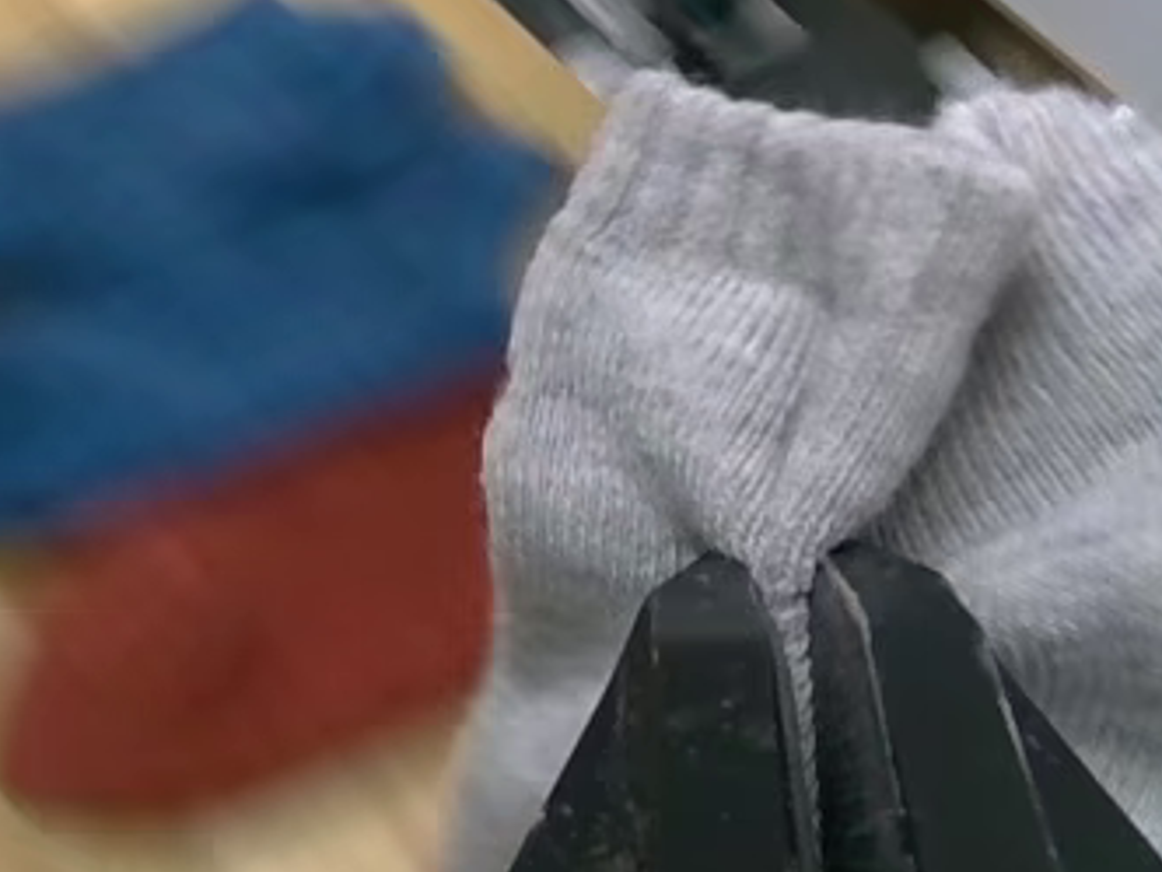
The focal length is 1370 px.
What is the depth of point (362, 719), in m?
0.27
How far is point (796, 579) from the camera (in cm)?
9.7
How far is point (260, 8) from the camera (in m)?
0.38
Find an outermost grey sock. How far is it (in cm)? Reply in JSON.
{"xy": [757, 288], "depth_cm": 10.4}
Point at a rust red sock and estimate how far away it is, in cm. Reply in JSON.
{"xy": [267, 618], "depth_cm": 26.5}
